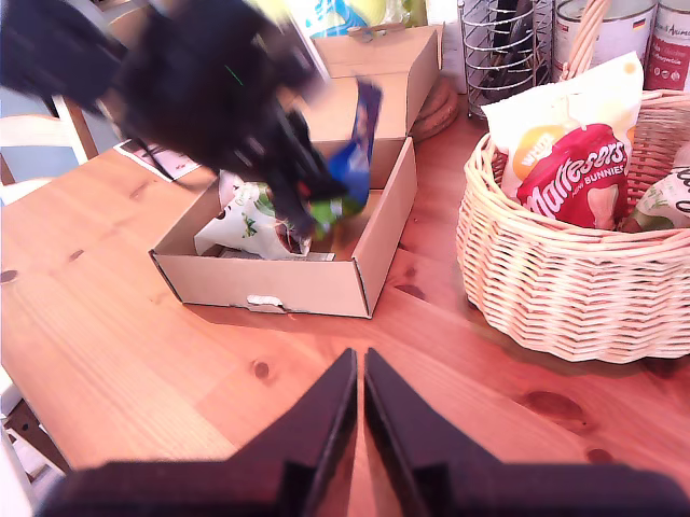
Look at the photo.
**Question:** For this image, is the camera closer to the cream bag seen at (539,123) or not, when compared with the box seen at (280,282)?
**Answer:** Yep.

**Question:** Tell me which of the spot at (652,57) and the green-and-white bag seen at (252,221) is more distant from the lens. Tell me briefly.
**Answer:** That's the spot at (652,57).

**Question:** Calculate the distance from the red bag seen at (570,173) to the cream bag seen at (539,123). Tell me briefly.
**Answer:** My estimate is 0.038 m.

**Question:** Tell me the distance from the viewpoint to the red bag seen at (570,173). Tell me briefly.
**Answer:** It's about 0.313 m away.

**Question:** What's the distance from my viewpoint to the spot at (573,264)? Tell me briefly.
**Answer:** 0.268 m or so.

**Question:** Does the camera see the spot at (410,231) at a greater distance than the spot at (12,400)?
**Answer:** Nope.

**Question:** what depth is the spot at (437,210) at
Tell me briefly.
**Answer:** Somewhere near 0.509 m.

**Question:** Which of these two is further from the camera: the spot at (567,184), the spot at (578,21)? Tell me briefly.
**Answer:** The spot at (578,21), by depth.

